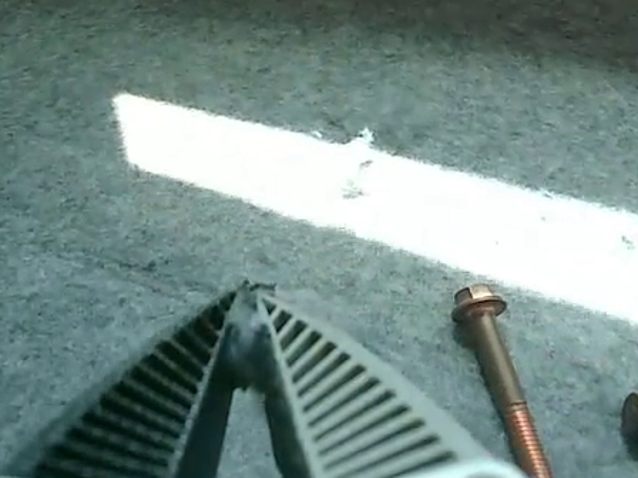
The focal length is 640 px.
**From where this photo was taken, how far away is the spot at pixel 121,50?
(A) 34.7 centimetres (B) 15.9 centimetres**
A

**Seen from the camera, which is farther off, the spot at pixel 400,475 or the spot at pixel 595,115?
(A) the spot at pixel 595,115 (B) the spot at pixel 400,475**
A

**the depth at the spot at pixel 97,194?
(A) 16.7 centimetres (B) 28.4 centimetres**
B

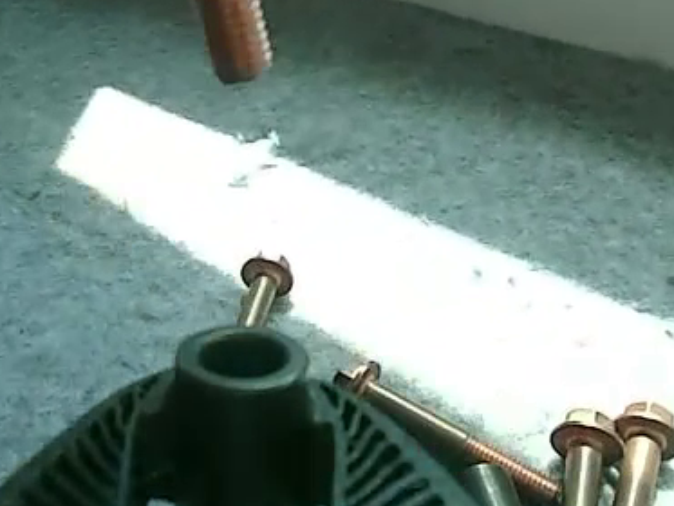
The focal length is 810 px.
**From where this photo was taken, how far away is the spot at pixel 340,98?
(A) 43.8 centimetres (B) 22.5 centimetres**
A

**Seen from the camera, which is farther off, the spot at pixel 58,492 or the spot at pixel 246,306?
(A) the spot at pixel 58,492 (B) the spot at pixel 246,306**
B

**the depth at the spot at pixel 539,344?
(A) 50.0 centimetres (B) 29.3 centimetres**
B

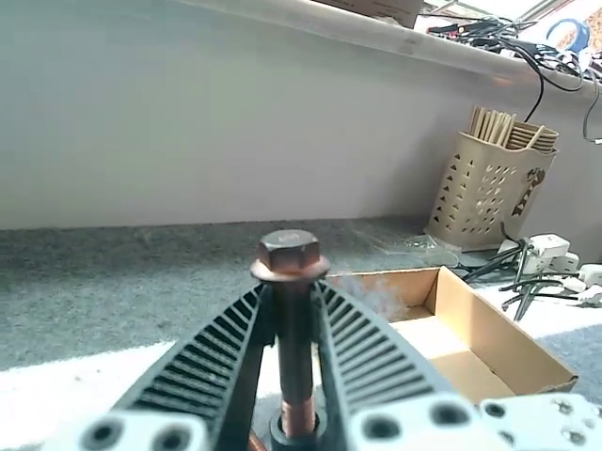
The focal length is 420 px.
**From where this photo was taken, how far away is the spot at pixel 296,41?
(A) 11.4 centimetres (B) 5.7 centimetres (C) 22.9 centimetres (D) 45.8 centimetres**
D

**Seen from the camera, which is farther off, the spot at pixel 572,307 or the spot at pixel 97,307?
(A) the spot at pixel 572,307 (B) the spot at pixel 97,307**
A

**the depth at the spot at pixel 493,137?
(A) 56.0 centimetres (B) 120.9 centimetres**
A

